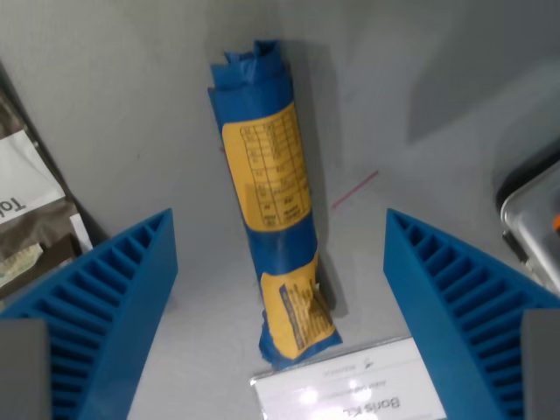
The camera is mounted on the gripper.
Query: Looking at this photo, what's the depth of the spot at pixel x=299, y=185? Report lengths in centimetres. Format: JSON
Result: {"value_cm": 22.6}
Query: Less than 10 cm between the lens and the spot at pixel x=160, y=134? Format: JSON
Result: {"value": false}
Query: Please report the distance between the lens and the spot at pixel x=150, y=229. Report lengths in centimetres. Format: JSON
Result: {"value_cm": 13.6}
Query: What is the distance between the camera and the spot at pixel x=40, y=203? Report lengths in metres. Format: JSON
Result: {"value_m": 0.256}
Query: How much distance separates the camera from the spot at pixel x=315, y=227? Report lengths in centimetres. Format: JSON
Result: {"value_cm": 26.5}
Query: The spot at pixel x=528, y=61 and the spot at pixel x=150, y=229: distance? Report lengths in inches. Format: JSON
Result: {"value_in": 7.3}
